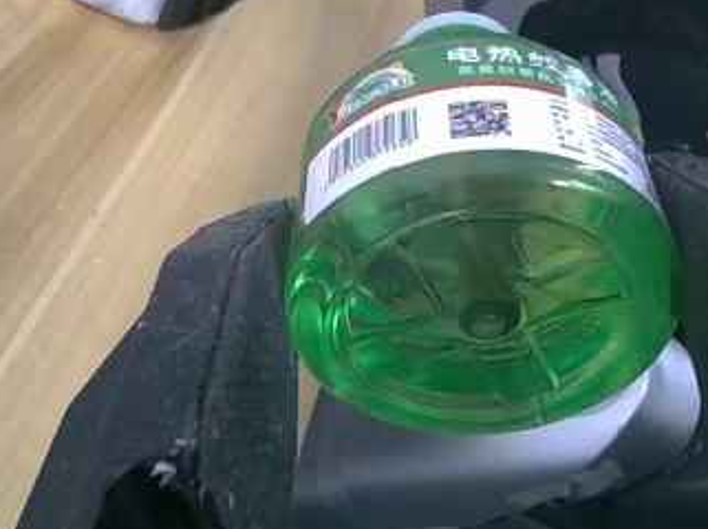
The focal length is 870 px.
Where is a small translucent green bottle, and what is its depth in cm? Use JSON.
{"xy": [481, 265], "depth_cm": 9.1}
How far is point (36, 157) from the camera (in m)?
0.288
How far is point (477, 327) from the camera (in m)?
0.097
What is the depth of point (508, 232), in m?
0.089
